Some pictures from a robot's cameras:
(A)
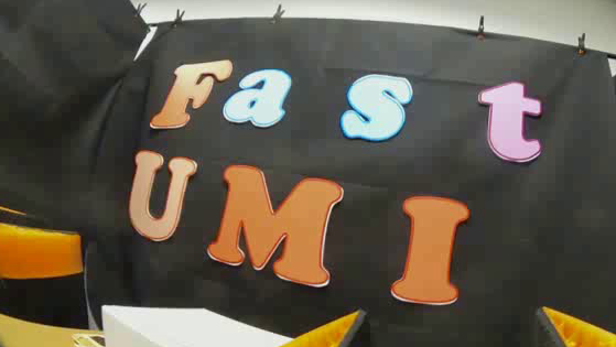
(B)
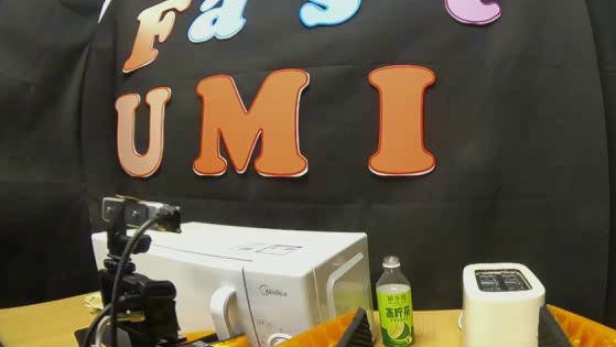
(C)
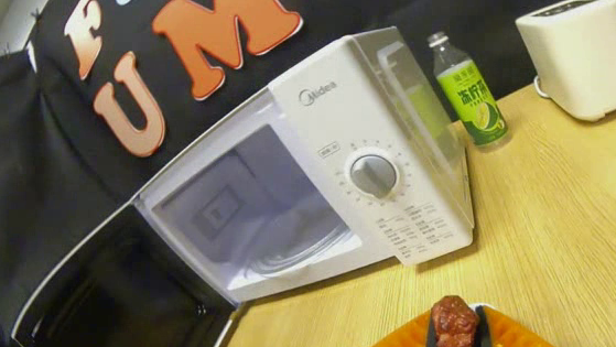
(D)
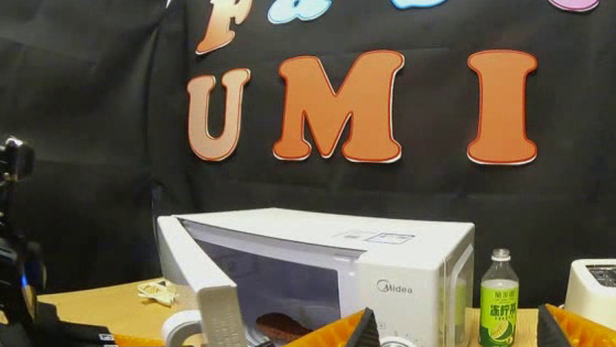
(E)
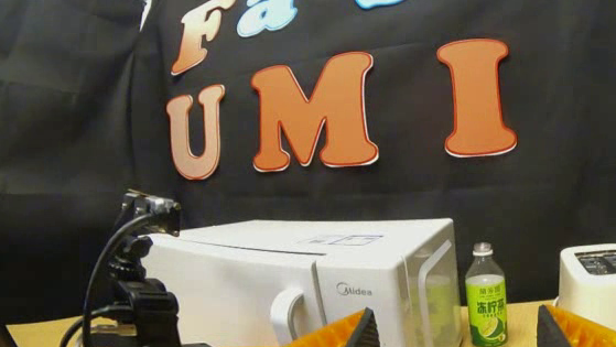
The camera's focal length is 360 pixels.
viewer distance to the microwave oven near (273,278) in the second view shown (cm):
37.3
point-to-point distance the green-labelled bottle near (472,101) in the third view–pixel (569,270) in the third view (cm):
31.4
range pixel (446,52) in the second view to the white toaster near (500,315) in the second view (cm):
69.1
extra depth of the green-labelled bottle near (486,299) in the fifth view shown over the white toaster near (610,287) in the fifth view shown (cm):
16.0
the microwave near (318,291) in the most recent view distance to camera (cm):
31.6
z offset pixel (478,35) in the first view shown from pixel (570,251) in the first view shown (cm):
33.2
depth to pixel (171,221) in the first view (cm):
100.1
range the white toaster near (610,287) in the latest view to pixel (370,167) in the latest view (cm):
57.9
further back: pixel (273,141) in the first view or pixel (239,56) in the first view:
pixel (239,56) in the first view
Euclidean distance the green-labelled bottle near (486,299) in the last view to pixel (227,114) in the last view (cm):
85.5
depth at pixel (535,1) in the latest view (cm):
59.6
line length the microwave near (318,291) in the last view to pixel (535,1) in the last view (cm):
81.6
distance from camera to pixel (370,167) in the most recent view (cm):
78.8
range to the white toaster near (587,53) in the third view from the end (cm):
27.3
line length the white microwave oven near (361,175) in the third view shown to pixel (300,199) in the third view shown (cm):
38.7
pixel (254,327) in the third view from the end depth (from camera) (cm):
44.5
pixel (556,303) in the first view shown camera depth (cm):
61.4
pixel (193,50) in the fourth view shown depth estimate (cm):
116.5
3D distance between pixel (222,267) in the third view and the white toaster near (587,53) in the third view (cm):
60.3
